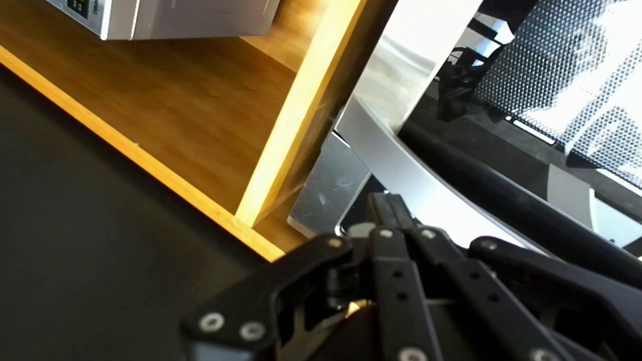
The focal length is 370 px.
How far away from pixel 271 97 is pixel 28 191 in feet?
1.176

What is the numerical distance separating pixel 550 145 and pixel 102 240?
33.6cm

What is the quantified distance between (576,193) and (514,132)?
0.188 feet

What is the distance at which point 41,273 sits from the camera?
25.9 cm

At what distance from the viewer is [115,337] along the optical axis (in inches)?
9.70

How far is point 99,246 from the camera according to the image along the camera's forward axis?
29.1 centimetres

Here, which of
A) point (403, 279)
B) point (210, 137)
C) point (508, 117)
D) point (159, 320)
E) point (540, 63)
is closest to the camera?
point (403, 279)

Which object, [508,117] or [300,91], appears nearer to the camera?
[508,117]

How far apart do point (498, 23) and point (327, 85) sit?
12.0cm

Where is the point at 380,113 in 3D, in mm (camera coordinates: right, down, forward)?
(42, -47, 258)

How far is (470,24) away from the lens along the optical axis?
21.7 centimetres

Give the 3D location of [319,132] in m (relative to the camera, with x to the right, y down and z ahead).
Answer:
(-0.002, -0.045, 0.343)

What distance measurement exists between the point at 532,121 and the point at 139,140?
33.7 cm

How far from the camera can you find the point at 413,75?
24.4cm

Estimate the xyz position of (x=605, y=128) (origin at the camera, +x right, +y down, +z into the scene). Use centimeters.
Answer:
(17.0, -3.1, 22.0)

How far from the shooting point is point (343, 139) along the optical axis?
27.0 centimetres

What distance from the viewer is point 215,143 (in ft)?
1.358

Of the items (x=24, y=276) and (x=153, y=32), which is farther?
(x=153, y=32)

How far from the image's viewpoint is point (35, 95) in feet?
1.263

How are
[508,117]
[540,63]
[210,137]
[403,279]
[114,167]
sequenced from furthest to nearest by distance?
[210,137] > [114,167] > [508,117] > [540,63] > [403,279]

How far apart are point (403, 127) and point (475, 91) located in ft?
0.171

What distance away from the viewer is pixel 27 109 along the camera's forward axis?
36.9cm
